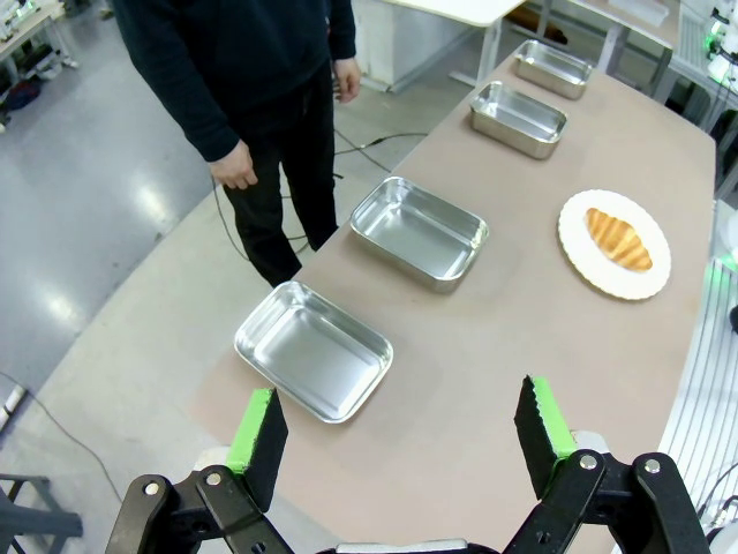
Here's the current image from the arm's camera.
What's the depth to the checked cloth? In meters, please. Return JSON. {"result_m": null}
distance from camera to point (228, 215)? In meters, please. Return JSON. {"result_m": 1.86}
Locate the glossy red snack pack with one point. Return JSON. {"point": null}
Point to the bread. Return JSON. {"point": [619, 239]}
